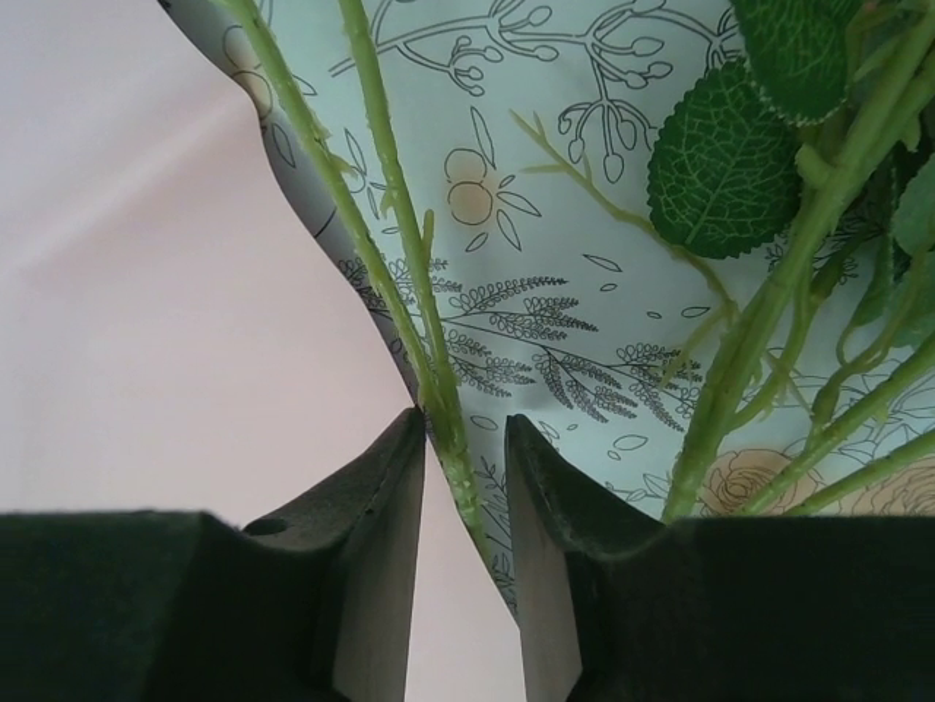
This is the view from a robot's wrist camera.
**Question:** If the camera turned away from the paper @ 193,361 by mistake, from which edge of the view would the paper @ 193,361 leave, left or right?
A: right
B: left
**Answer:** B: left

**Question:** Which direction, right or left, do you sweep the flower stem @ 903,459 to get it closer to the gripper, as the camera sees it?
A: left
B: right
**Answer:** A: left

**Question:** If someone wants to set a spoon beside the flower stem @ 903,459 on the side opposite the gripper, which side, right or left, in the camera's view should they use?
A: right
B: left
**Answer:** A: right

